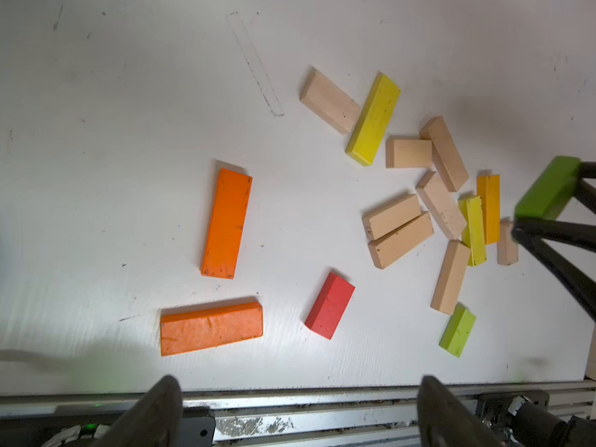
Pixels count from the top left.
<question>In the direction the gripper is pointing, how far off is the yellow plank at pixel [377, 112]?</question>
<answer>262mm</answer>
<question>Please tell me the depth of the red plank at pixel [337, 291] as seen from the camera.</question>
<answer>304mm</answer>
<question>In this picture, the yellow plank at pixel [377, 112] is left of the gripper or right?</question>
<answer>right</answer>
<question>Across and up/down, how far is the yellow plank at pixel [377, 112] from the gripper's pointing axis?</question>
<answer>right 83mm, then up 53mm</answer>
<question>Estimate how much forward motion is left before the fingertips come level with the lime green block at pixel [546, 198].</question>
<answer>121mm</answer>
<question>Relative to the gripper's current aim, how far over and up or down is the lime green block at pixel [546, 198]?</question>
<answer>right 169mm, then up 17mm</answer>
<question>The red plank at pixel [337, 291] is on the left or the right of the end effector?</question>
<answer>right</answer>
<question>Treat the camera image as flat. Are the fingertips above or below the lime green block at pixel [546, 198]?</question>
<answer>below</answer>
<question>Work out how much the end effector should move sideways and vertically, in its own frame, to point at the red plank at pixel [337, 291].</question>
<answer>right 40mm, then down 105mm</answer>
